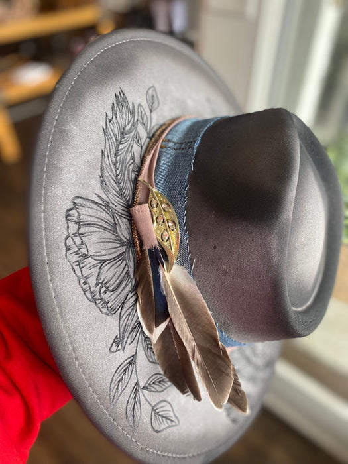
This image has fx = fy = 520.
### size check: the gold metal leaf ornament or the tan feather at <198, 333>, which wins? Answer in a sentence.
Of the gold metal leaf ornament and the tan feather at <198, 333>, the object with the longer maximum extent is the tan feather.

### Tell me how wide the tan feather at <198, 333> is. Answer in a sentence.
The tan feather at <198, 333> is approximately 2.8 centimeters in width.

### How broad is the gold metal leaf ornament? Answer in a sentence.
To fit around the gold metal leaf ornament, the fingers should spread 1.9 centimeters.

